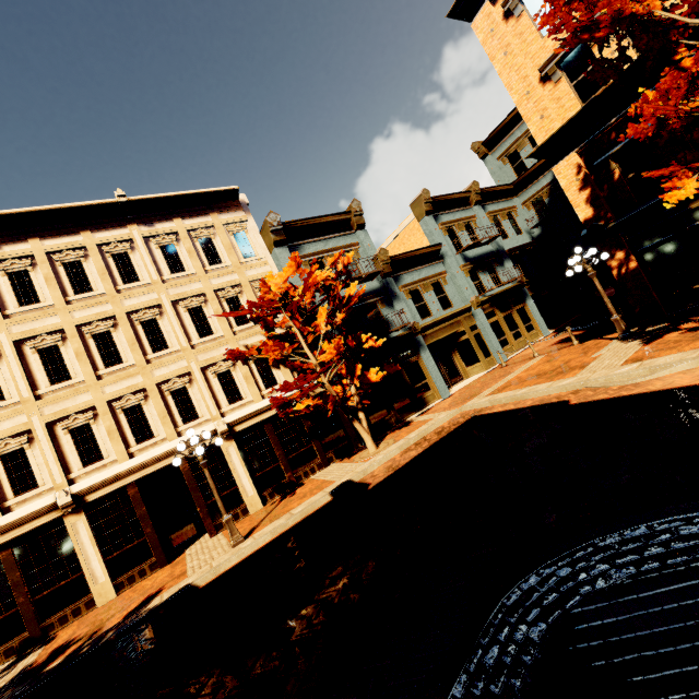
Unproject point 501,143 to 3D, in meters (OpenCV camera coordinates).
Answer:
(11.43, -15.44, 26.22)

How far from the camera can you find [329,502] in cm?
1055

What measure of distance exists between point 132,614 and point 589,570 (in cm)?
1033

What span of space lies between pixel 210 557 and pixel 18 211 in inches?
530

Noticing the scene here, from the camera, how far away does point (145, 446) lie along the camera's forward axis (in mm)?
12523

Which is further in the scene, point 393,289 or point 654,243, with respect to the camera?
point 393,289

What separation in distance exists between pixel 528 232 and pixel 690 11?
19.6 meters

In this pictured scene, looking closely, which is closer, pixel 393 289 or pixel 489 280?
pixel 393 289

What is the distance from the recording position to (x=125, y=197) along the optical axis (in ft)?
45.9

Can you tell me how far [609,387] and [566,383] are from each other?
4.92 ft

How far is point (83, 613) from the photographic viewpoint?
34.9 ft

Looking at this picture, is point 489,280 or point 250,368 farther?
point 489,280

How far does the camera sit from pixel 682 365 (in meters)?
7.83

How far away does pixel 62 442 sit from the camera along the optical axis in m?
11.6

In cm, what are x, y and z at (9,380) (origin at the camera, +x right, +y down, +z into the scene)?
(-1117, 102, 1148)

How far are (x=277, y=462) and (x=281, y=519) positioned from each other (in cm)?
373

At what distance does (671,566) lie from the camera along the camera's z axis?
11.1ft

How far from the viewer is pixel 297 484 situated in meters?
14.3

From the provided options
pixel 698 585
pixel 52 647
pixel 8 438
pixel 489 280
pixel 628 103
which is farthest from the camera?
pixel 489 280

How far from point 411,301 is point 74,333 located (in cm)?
1503

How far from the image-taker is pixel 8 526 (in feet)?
33.6

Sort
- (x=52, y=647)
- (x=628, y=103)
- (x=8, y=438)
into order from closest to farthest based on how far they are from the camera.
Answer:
1. (x=52, y=647)
2. (x=8, y=438)
3. (x=628, y=103)

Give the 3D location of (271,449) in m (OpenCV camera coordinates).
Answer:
(-3.20, 4.10, 14.34)
